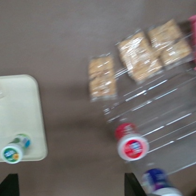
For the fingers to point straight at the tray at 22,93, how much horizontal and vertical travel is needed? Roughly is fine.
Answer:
Roughly 0.17m left and 0.06m up.
